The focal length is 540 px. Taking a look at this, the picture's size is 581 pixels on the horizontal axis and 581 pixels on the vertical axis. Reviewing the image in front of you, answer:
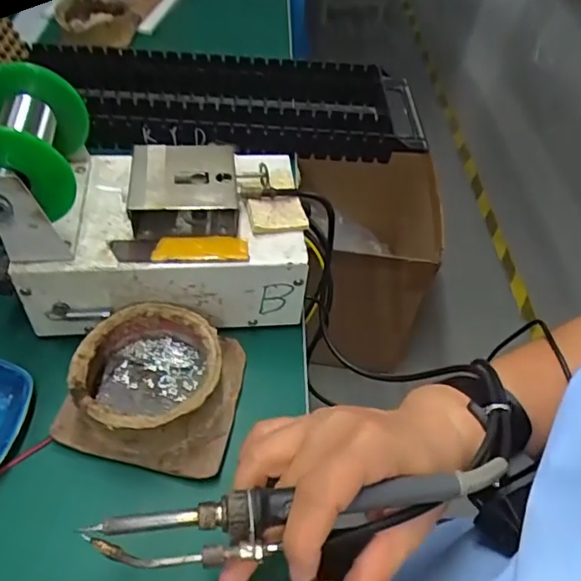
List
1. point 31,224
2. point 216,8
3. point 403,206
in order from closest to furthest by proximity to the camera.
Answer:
point 31,224, point 216,8, point 403,206

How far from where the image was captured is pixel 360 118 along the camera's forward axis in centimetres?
52.6

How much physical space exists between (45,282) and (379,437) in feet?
0.70

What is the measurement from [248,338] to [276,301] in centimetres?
4.0

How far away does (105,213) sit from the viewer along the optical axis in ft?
1.15

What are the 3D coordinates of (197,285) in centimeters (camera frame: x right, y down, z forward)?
(-5.9, -0.3, 34.2)

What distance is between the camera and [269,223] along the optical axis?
0.35 m

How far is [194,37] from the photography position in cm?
96.3

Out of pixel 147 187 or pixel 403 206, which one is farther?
pixel 403 206

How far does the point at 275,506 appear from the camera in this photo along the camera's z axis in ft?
0.85

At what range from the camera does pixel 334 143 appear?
0.51 metres

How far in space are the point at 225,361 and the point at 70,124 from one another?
186 mm

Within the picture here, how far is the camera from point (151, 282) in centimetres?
33.4

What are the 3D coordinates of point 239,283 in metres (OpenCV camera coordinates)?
(-0.032, -0.005, 0.345)

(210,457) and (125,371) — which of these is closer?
(210,457)

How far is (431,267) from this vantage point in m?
1.00

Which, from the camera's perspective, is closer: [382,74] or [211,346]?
[211,346]

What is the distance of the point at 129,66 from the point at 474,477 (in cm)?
51.4

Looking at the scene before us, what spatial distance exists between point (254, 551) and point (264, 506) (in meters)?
0.02

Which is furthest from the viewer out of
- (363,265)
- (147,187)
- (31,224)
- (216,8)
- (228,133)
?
(363,265)

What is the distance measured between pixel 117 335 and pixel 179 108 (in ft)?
0.86

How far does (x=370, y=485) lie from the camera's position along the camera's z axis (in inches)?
10.32

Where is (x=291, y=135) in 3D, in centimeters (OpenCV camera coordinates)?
(0.1, -14.4, 50.2)
